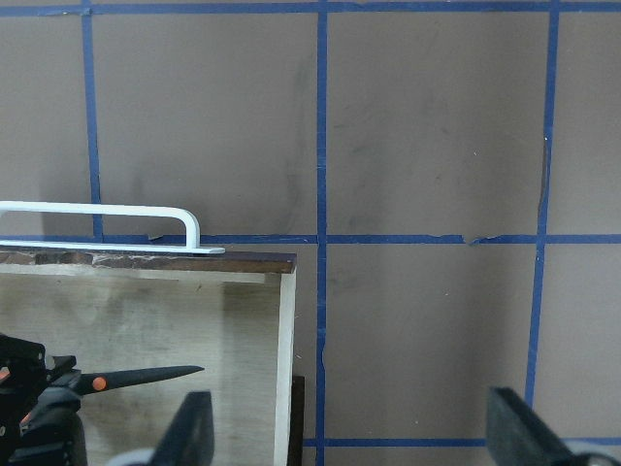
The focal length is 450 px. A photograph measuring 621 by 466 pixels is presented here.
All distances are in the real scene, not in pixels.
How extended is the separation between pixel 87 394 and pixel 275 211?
24.3cm

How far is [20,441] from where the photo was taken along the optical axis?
0.863 ft

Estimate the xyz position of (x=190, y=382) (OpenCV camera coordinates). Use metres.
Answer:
(-0.104, 0.127, 0.371)

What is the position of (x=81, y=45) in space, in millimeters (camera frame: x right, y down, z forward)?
(-244, -193, 465)

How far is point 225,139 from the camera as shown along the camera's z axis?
476 mm

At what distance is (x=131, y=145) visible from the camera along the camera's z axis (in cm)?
47.8

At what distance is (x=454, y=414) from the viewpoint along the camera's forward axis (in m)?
0.51

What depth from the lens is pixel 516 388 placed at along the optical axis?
509 mm

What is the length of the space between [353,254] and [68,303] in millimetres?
276

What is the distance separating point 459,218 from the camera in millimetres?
485

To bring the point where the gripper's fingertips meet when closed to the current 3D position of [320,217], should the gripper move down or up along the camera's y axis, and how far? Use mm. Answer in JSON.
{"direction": "up", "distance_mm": 73}

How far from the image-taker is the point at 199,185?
0.48 metres

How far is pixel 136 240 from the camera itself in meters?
0.49

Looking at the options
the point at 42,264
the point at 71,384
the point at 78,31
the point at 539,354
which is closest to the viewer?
the point at 42,264

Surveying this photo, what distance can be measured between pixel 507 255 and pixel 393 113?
19.9 centimetres

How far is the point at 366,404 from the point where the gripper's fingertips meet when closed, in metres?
0.38

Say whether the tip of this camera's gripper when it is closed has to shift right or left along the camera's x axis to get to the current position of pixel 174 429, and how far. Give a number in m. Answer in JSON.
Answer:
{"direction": "left", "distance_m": 0.048}

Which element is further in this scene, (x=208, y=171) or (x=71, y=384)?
(x=208, y=171)

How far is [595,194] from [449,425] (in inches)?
11.93

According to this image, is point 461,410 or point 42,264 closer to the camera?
point 42,264

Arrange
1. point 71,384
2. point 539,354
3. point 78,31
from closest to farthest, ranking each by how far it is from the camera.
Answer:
point 71,384 → point 78,31 → point 539,354

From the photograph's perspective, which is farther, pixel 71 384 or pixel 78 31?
pixel 78 31

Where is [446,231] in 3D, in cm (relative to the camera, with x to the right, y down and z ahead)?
(14.2, 0.1, 48.7)

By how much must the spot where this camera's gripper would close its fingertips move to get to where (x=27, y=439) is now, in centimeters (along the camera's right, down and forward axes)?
(-18.6, 6.7, 11.0)

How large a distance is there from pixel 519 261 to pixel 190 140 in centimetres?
37.9

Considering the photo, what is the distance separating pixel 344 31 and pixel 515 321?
0.36 m

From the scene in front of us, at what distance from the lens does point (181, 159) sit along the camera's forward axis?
48.0 cm
